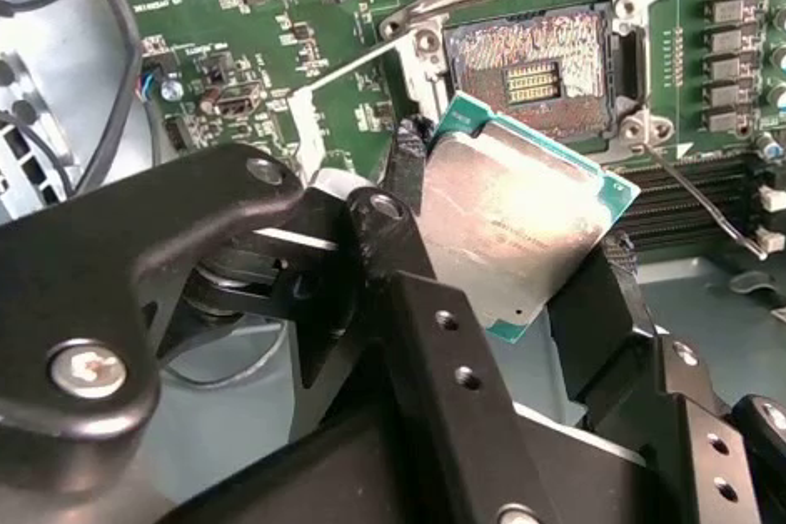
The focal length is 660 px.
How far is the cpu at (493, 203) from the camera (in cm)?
14.8
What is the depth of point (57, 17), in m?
0.243
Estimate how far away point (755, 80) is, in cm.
24.5
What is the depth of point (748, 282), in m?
0.271
